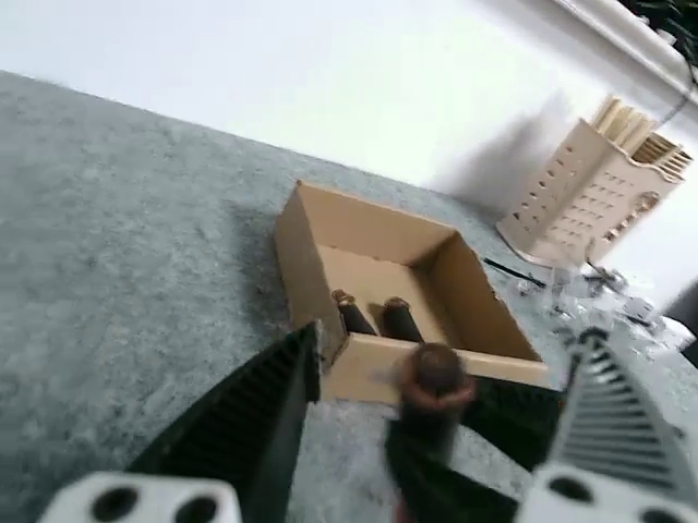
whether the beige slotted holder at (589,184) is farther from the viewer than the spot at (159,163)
yep
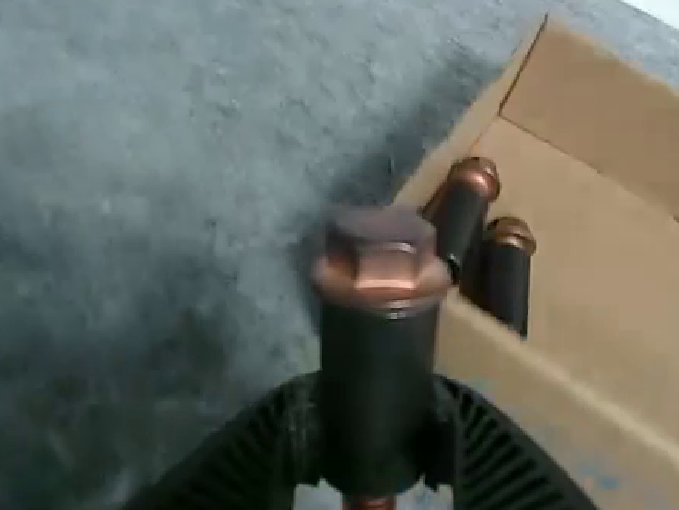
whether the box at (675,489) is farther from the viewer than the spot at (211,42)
nope
